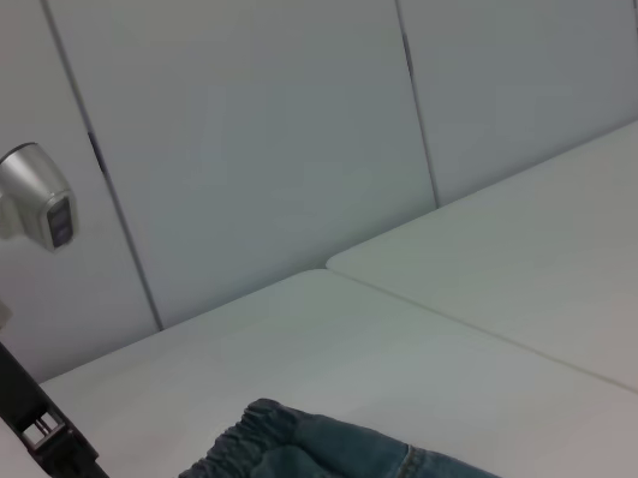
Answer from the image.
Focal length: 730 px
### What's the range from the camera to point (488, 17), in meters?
The camera is separated from point (488, 17) by 0.868 meters.

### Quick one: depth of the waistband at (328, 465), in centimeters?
From where the picture was taken, the waistband at (328, 465) is about 42.5 centimeters away.

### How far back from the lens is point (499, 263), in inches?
The z-distance from the camera to point (499, 263) is 28.2 inches.

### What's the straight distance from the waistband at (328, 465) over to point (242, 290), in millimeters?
Measured point to point, the waistband at (328, 465) and point (242, 290) are 397 millimeters apart.

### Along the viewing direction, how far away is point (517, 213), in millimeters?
In this image, the depth of point (517, 213) is roughly 833 millimeters.

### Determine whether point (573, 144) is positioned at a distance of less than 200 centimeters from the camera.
Yes.

